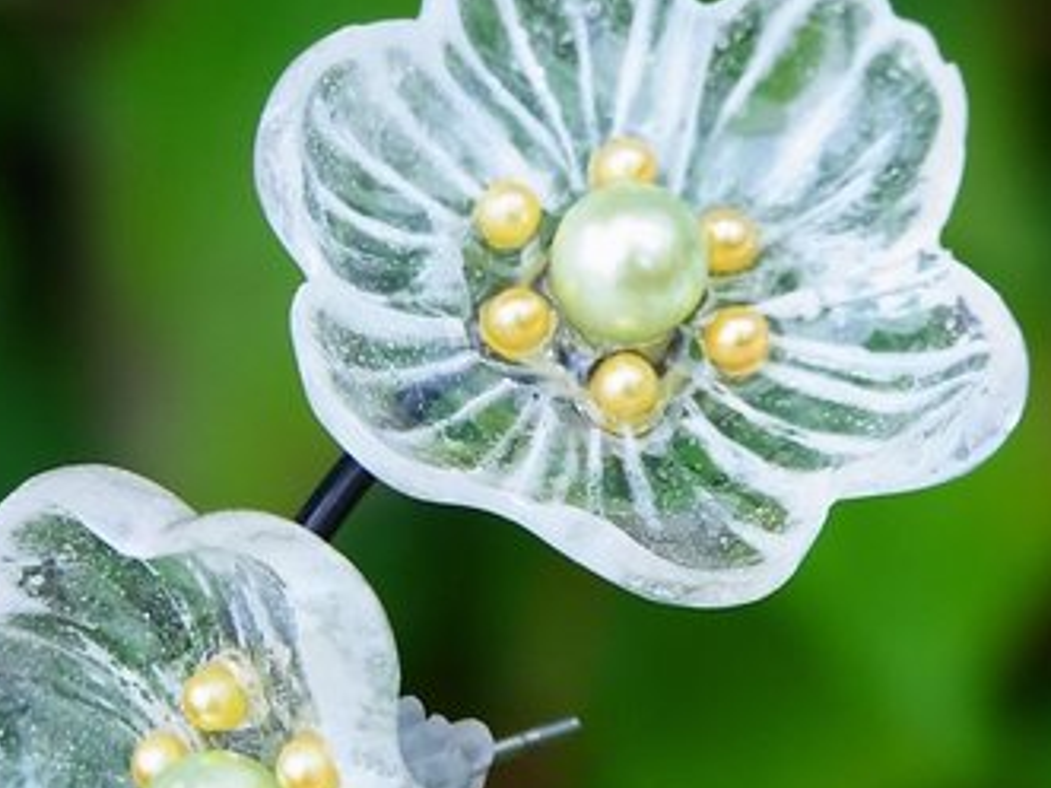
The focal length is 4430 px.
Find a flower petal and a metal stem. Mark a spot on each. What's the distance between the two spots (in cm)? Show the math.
Flower petal: at (871, 386), depth: about 16.2 cm
Metal stem: at (535, 738), depth: about 15.2 cm
Offset in the image plane: about 1.7 cm
Depth offset = 16.2 - 15.2 = 1.0 cm
Total distance = sqrt(offset in the image plane^2 + depth offset^2) = sqrt(1.7^2 + 1.0^2) = 2.0 cm
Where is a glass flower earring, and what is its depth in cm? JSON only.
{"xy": [639, 252], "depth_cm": 15.8}
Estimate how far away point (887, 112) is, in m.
0.168
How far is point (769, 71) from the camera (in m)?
0.169
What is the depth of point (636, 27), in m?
0.169
